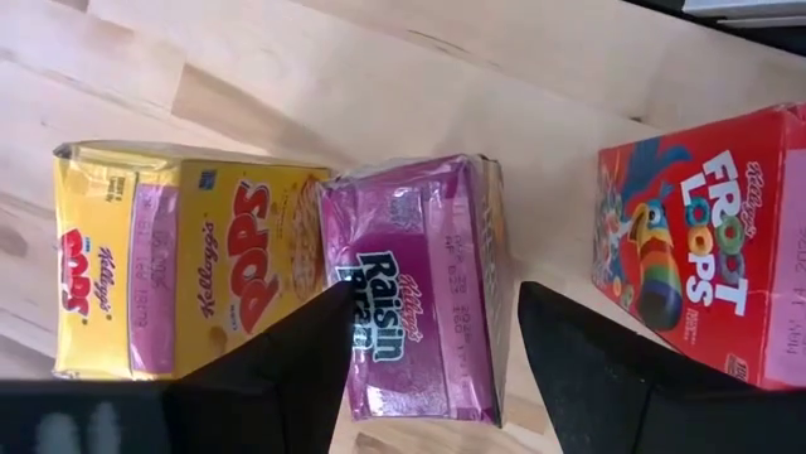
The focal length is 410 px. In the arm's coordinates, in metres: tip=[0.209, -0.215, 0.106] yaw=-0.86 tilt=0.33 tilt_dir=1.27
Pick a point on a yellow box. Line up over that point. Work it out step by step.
Yellow box: pixel (192, 244)
Spot straight below the gripper: (443, 301)
Offset right in the picture ≈ -0.078 m
Offset up in the picture ≈ 0.014 m
Picture right, in the arm's axes = (cos(yaw), sin(yaw)) = (cos(-0.86), sin(-0.86)) = (0.652, -0.758)
Picture up, in the arm's axes = (-sin(yaw), cos(yaw)) = (0.758, 0.652)
Move = offset right * picture right + offset up * picture up = -0.078 * (0.652, -0.758) + 0.014 * (0.758, 0.652) = (-0.040, 0.068) m
Goal = tip + move = (0.209, -0.215) + (-0.040, 0.068) = (0.169, -0.147) m
Distance to move = sqrt((-0.040)^2 + 0.068^2) = 0.079 m
Lined up before moving (within 0.02 m)? 0.079 >= 0.02, so no
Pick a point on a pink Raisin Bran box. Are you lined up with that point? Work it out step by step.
Pink Raisin Bran box: pixel (412, 215)
Spot straight below the gripper: (443, 301)
Offset right in the picture ≈ -0.009 m
Offset up in the picture ≈ 0.023 m
Picture right, in the arm's axes = (cos(yaw), sin(yaw)) = (cos(-0.86), sin(-0.86)) = (0.652, -0.758)
Picture up, in the arm's axes = (-sin(yaw), cos(yaw)) = (0.758, 0.652)
Move = offset right * picture right + offset up * picture up = -0.009 * (0.652, -0.758) + 0.023 * (0.758, 0.652) = (0.012, 0.022) m
Goal = tip + move = (0.209, -0.215) + (0.012, 0.022) = (0.221, -0.193) m
Distance to move = sqrt(0.012^2 + 0.022^2) = 0.025 m
Lined up (within 0.02 m)? 0.025 >= 0.02, so no
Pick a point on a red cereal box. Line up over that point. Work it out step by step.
Red cereal box: pixel (700, 238)
Spot straight below the gripper: (443, 301)
Offset right in the picture ≈ 0.074 m
Offset up in the picture ≈ 0.015 m
Picture right, in the arm's axes = (cos(yaw), sin(yaw)) = (cos(-0.86), sin(-0.86)) = (0.652, -0.758)
Picture up, in the arm's axes = (-sin(yaw), cos(yaw)) = (0.758, 0.652)
Move = offset right * picture right + offset up * picture up = 0.074 * (0.652, -0.758) + 0.015 * (0.758, 0.652) = (0.060, -0.046) m
Goal = tip + move = (0.209, -0.215) + (0.060, -0.046) = (0.269, -0.261) m
Distance to move = sqrt(0.060^2 + (-0.046)^2) = 0.076 m
Lined up before moving (within 0.02 m)? 0.076 >= 0.02, so no
